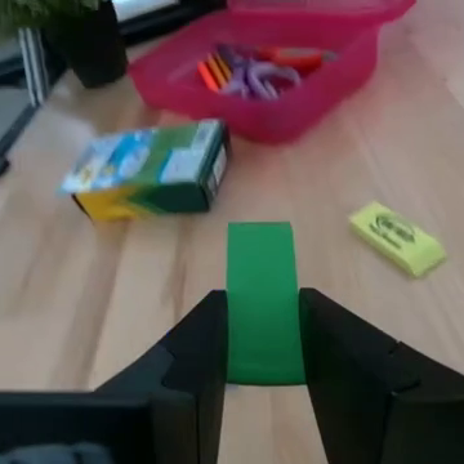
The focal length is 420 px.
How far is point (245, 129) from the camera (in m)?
0.317
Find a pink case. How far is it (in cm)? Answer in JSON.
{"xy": [328, 25], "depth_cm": 36.4}
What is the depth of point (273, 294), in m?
0.110
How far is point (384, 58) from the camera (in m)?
0.351
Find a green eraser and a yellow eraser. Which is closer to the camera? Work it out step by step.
Green eraser: at (262, 281), depth: about 11.3 cm
Yellow eraser: at (405, 244), depth: about 20.6 cm
Depths: 11.3 < 20.6
Answer: green eraser
